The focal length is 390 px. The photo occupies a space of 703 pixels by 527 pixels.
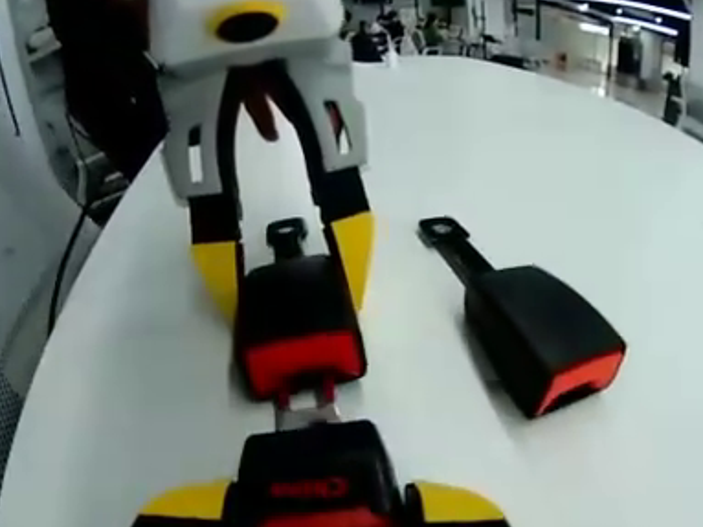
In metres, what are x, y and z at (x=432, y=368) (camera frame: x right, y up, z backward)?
(0.036, -0.045, -0.164)

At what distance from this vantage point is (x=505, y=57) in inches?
181.09

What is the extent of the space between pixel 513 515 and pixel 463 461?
29 mm

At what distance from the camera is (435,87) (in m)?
0.76

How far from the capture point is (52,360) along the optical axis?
17.2 centimetres

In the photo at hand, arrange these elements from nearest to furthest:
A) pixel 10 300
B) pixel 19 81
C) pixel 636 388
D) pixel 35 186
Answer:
1. pixel 636 388
2. pixel 10 300
3. pixel 35 186
4. pixel 19 81

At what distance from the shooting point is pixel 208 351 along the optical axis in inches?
6.93

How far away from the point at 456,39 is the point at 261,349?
19.471ft

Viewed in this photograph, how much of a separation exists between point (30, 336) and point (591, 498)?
0.34 m

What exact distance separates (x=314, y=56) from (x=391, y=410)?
159 millimetres

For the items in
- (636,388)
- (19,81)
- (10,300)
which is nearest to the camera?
(636,388)

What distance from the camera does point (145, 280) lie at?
23.2cm

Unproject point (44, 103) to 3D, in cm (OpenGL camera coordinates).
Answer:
(-172.0, 102.5, -160.1)

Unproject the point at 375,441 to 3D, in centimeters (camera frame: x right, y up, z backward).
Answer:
(0.9, -5.7, -11.7)

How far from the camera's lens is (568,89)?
0.87 meters

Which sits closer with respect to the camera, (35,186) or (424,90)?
(35,186)

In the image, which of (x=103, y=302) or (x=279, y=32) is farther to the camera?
(x=103, y=302)

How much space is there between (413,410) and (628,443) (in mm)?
99

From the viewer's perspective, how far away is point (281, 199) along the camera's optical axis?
0.31 meters

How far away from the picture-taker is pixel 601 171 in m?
0.37

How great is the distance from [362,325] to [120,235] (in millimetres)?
233

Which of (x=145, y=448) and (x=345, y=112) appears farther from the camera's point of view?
(x=345, y=112)

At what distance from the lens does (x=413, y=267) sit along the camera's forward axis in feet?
0.74
